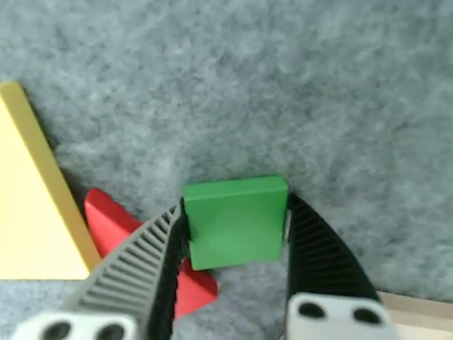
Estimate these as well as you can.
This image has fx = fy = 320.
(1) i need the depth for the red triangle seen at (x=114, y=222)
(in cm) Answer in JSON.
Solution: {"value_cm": 11.6}
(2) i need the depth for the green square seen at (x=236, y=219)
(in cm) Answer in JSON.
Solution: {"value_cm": 11.2}
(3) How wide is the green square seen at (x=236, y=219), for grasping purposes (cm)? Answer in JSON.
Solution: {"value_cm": 3.5}
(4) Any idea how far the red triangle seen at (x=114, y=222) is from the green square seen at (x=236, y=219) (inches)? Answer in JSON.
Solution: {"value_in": 1.7}
